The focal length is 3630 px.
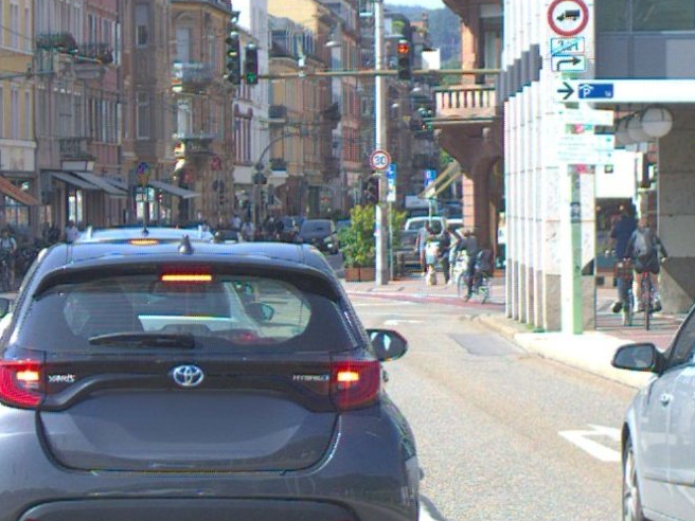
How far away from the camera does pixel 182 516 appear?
43.2ft

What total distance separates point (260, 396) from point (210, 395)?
7.8 inches

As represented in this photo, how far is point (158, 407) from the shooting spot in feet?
43.4

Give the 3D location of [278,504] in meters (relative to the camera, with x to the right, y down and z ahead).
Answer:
(-0.25, 0.88, 13.18)

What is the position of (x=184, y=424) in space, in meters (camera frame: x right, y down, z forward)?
(-0.59, 0.60, 13.27)

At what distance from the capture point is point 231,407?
1330 centimetres

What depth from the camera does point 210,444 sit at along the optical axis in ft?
43.4

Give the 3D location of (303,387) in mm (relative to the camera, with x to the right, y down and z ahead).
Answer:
(-159, 459, 13255)

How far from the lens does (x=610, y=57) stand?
5035 cm

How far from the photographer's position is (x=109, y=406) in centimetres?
1321

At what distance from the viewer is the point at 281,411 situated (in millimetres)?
13279

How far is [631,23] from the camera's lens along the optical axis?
54.3 metres

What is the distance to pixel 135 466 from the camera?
13.2 m
